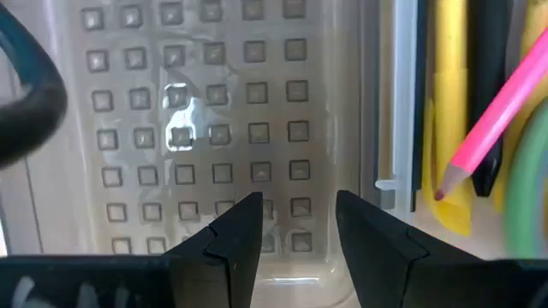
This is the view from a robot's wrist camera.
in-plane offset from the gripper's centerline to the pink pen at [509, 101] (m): right 0.065 and up 0.042
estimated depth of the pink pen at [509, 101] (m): 0.089
